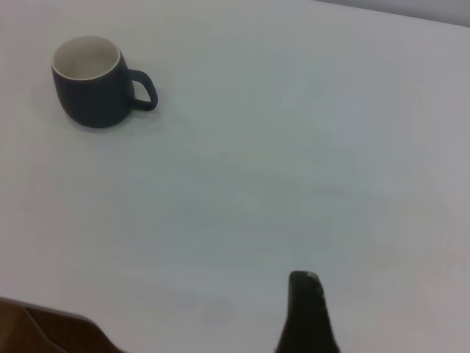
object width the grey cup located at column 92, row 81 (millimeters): 92
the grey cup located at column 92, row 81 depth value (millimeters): 517
